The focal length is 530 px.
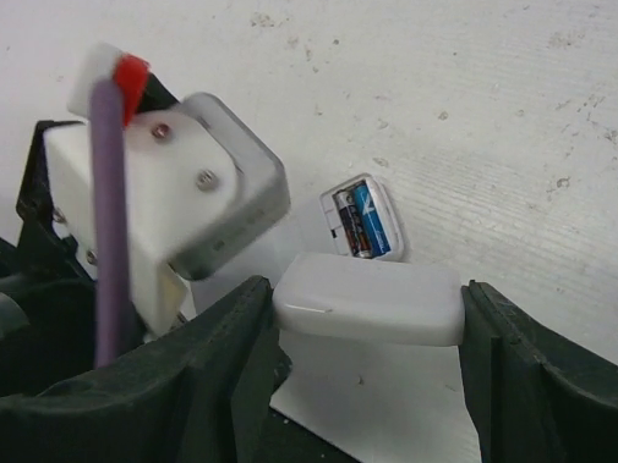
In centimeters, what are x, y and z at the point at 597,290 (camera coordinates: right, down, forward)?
(14.0, 2.9, 24.2)

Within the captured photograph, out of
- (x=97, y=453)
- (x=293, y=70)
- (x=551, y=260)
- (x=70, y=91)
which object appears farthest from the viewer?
(x=70, y=91)

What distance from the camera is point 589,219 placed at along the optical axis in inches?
9.81

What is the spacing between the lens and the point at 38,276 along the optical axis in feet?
0.641

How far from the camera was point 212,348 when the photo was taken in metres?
0.095

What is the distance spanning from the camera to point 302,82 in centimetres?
35.0

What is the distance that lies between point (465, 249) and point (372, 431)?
4.29 inches

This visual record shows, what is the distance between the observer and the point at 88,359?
0.188 metres

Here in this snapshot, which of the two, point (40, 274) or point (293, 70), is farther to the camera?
point (293, 70)

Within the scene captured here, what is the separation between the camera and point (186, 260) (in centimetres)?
14.8

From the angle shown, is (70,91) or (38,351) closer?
(38,351)

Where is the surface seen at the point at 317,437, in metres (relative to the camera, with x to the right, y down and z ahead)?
(0.006, 0.114, 0.297)

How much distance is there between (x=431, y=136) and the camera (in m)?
0.299

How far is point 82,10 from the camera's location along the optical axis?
47.3 cm

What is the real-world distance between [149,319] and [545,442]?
12.0 centimetres

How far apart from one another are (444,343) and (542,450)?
0.053 m

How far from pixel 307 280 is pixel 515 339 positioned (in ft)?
0.202

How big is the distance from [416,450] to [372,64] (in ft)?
0.739

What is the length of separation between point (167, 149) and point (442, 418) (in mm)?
196

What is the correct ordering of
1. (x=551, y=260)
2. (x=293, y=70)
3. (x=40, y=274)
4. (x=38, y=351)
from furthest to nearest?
(x=293, y=70) > (x=551, y=260) > (x=40, y=274) > (x=38, y=351)

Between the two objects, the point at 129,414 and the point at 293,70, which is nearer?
the point at 129,414

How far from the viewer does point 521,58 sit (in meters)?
0.282

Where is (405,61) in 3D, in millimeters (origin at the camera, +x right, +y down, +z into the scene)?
(59, -103, 317)
